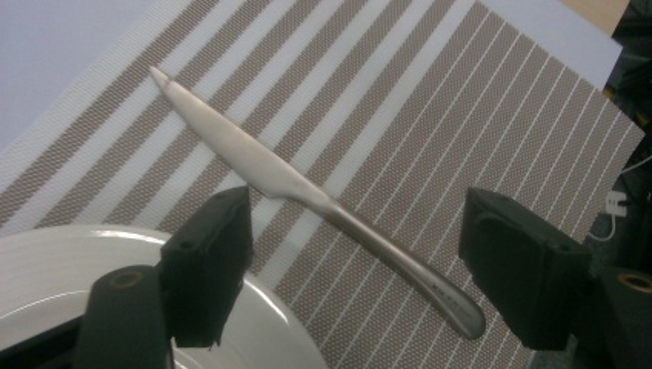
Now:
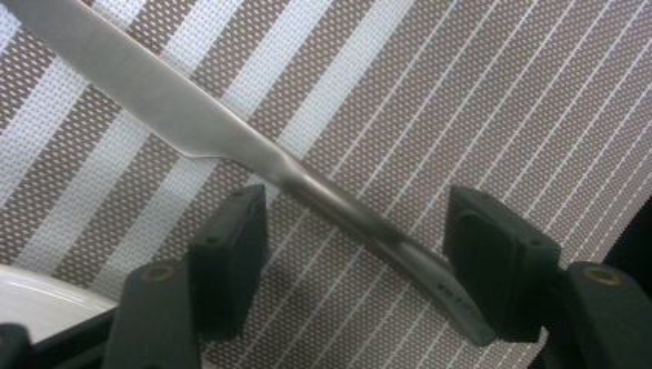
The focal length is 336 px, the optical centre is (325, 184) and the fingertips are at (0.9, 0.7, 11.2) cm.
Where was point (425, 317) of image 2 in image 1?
[427, 316]
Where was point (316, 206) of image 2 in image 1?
[347, 229]
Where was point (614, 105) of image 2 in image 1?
[557, 131]
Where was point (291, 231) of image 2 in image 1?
[329, 248]
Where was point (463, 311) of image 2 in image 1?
[454, 308]
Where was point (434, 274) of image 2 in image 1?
[429, 278]
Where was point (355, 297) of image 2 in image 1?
[371, 303]
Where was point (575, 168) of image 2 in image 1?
[536, 179]
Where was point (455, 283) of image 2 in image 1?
[446, 285]
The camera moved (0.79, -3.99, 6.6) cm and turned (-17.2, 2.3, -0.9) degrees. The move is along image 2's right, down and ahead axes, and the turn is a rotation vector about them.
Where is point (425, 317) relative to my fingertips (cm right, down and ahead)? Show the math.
Match in image 1: (427, 316)
Lens distortion: small
Corrected for the turn = (427, 316) rotated by (17.2, -2.3, 0.9) degrees = (405, 209)
Shift in y = 209 - 317 = -108 px
Pixels from centre = 209 - 184 = 25 px
Depth = (focal length × move down - pixels from centre × move ahead) / shift = (336 × (-3.99) - 25 × 6.6) / (-108) = (-1340.64 - 165) / (-108) = -1505.64 / (-108) = 13.9 cm
Right of the camera = (x - centre x) × depth / focal length = (425 - 325) × 13.9 / 336 = 4.1 cm
Down from the camera = (y - centre y) × depth / focal length = (317 - 184) × 13.9 / 336 = 5.5 cm
Offset = (right, down, depth) - fingertips = (4.1, 5.5, 13.9) - (0.9, 0.7, 11.2) = (3.2, 4.8, 2.7) cm
Between the fingers? no
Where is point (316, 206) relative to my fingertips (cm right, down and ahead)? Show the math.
Match in image 1: (347, 229)
Lens distortion: small
Corrected for the turn = (347, 229) rotated by (17.2, -2.3, 0.9) degrees = (334, 128)
Shift in y = 128 - 206 = -78 px
Pixels from centre = 128 - 184 = -56 px
Depth = (focal length × move down - pixels from centre × move ahead) / shift = (336 × (-3.99) - (-56) × 6.6) / (-78) = (-1340.64 - (-369.6)) / (-78) = -971.04 / (-78) = 12.4 cm
Right of the camera = (x - centre x) × depth / focal length = (316 - 325) × 12.4 / 336 = -0.3 cm
Down from the camera = (y - centre y) × depth / focal length = (206 - 184) × 12.4 / 336 = 0.8 cm
Offset = (right, down, depth) - fingertips = (-0.3, 0.8, 12.4) - (0.9, 0.7, 11.2) = (-1.2, 0.1, 1.2) cm
Between the fingers? maybe
